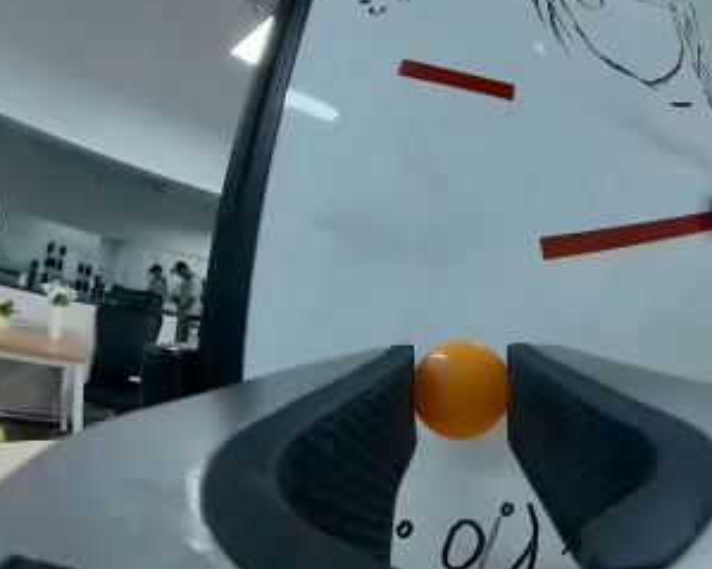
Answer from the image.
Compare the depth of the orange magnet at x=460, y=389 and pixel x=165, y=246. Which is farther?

Pixel x=165, y=246 is further.

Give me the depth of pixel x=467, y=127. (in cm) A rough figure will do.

16 cm.

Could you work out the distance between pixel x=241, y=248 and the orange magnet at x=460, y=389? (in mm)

Estimated: 107 mm.

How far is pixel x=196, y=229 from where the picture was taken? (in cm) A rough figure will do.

Its depth is about 351 cm.

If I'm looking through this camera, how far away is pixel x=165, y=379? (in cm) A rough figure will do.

Somewhere near 15 cm.

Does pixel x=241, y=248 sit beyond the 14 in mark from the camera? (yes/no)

No

